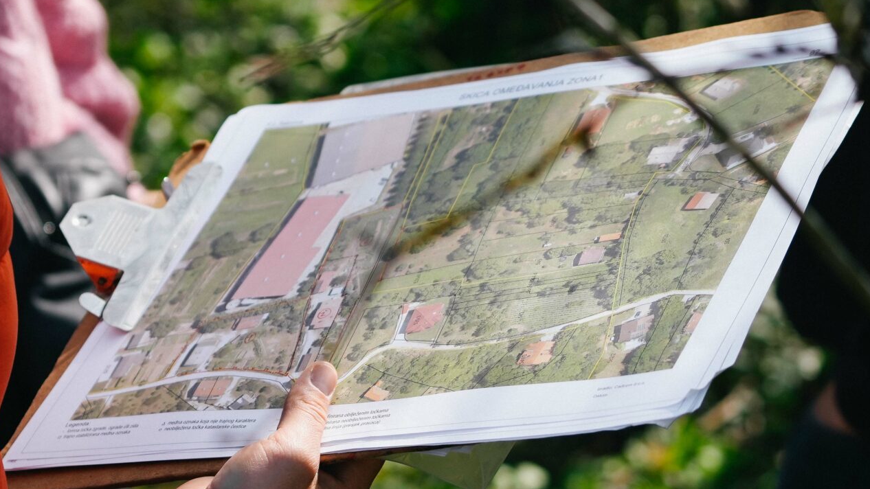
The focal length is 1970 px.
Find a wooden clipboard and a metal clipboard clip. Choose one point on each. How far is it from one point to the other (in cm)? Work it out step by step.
Wooden clipboard: at (199, 468), depth ≈ 73.4 cm
Metal clipboard clip: at (136, 242), depth ≈ 85.8 cm
Offset in the image plane ≈ 9.6 cm
Depth offset = 85.8 - 73.4 = 12.4 cm
Total distance = √(offset in the image plane² + depth offset²) = √(9.6² + 12.4²) = 15.7 cm
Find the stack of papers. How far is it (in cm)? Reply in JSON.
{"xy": [465, 257], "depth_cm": 77.0}
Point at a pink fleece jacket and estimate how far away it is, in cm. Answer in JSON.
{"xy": [31, 12], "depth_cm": 114.3}
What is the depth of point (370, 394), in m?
0.740
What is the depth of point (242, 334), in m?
0.778
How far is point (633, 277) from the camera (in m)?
0.724
